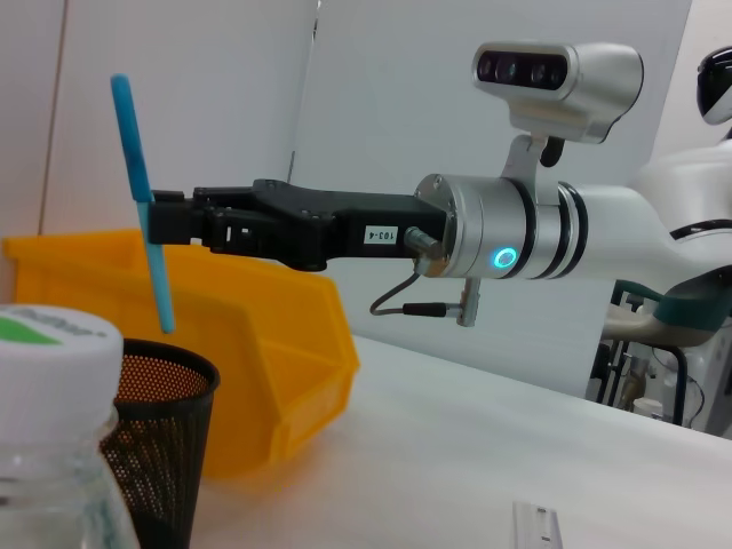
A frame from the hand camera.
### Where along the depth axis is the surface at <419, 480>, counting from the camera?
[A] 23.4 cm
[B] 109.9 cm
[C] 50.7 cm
[C] 50.7 cm

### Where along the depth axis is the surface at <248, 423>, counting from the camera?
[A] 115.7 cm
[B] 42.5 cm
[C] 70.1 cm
[B] 42.5 cm

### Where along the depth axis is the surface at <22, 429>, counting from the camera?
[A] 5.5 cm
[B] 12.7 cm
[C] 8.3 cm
[B] 12.7 cm

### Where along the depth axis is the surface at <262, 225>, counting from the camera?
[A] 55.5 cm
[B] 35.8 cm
[B] 35.8 cm

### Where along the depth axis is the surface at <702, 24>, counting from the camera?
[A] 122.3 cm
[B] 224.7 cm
[B] 224.7 cm

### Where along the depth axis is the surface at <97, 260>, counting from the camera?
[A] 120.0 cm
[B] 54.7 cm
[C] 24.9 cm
[B] 54.7 cm

